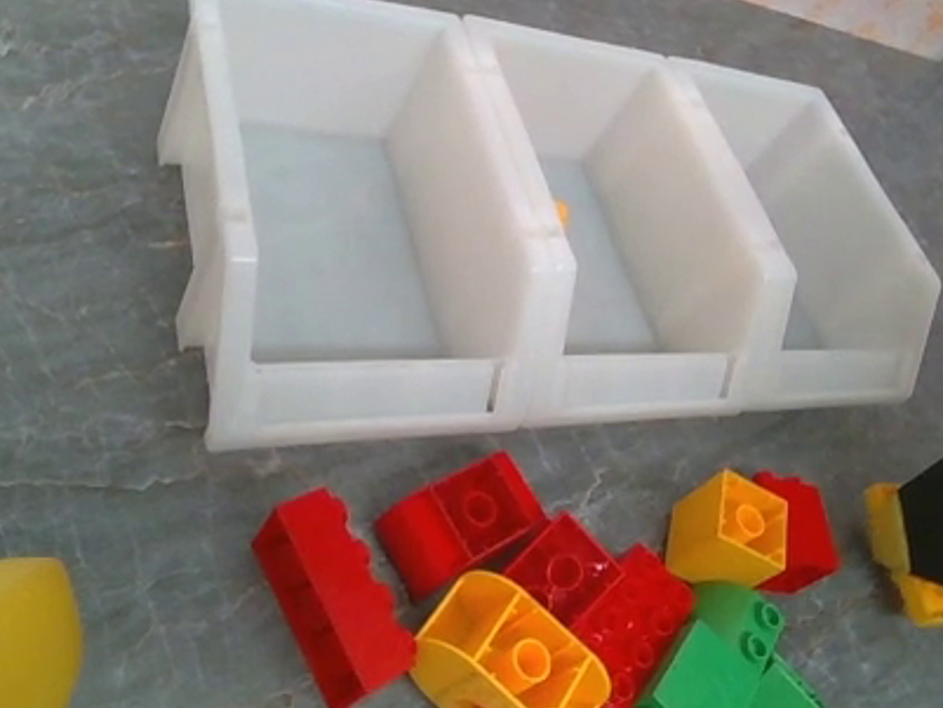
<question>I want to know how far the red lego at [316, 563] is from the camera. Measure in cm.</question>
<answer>28.9</answer>
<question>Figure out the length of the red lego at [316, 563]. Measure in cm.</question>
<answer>6.3</answer>
